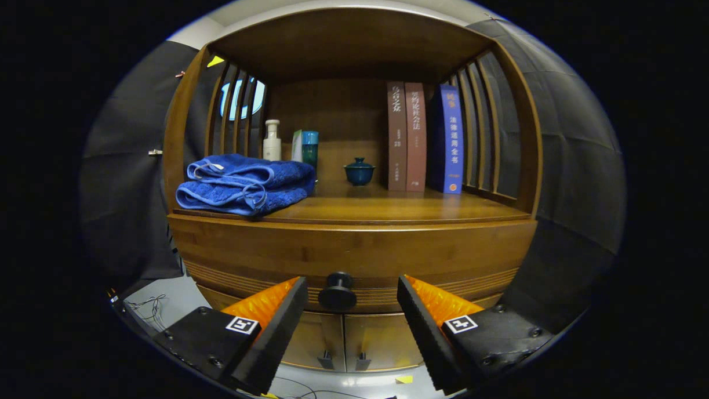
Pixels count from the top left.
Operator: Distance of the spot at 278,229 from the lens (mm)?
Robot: 169 mm.
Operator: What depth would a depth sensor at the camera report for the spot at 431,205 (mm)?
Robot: 253 mm.
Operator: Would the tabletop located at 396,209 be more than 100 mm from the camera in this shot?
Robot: Yes.
